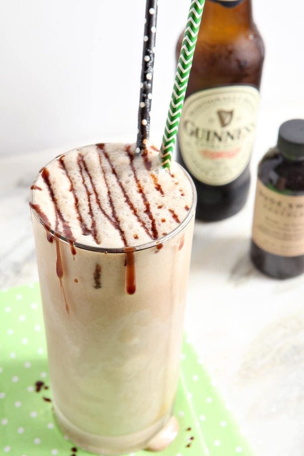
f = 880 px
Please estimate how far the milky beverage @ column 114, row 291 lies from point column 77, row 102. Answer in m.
Somewhere around 0.356 meters.
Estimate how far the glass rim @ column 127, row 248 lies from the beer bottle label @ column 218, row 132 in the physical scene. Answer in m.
0.250 meters
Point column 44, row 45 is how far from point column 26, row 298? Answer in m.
roughly 0.212 meters
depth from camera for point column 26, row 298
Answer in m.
The camera is 0.598 meters from point column 26, row 298.
